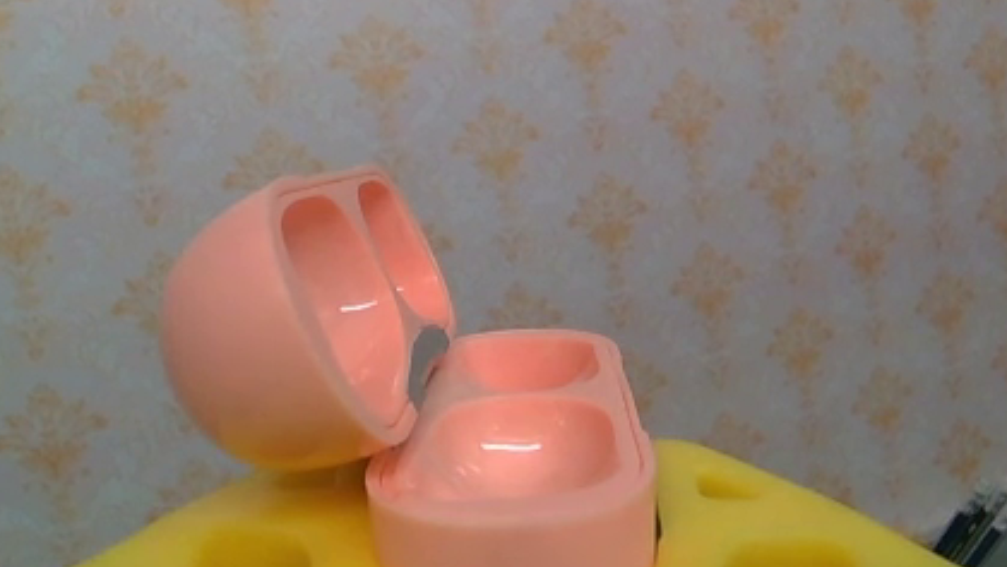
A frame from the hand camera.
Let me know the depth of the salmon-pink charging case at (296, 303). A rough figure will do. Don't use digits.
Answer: Three inches.
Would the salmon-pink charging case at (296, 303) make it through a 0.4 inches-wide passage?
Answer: No.
